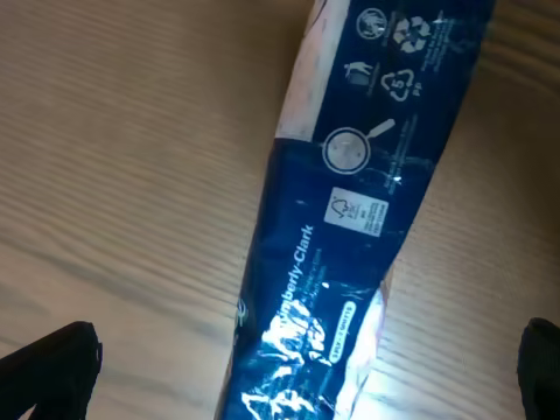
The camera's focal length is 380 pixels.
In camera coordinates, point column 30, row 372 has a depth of 7.0 cm.
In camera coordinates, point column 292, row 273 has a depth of 14.6 cm.
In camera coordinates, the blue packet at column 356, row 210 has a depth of 14.5 cm.
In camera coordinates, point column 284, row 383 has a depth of 14.9 cm.
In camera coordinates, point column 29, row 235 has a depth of 24.9 cm.
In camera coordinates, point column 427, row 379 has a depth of 22.0 cm.
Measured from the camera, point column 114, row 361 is 25.0 cm away.
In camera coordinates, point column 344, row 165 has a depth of 14.3 cm.
